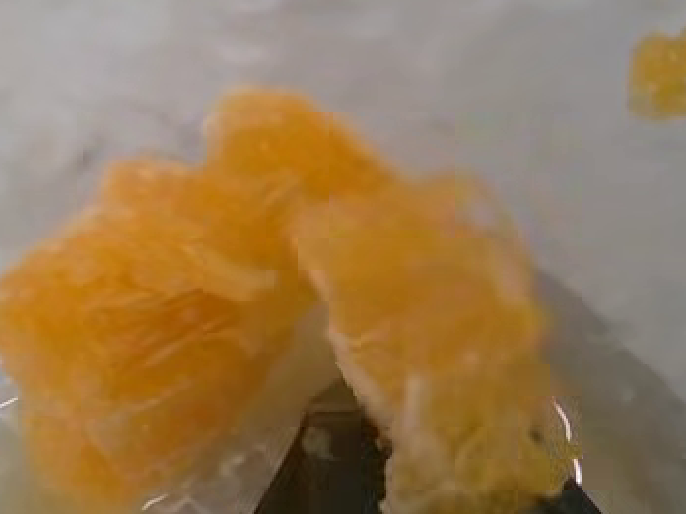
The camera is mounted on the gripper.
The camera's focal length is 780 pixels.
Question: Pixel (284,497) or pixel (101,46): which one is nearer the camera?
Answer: pixel (284,497)

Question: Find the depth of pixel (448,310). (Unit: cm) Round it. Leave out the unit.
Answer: 7

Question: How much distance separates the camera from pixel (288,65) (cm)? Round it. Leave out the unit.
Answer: 11

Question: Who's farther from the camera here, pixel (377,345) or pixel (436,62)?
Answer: pixel (436,62)

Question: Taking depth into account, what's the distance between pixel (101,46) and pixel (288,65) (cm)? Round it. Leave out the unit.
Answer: 3

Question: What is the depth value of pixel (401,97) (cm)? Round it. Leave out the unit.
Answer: 11

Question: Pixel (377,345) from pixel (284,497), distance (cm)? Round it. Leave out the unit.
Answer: 2

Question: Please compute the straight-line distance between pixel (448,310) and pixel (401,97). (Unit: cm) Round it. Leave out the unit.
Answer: 5

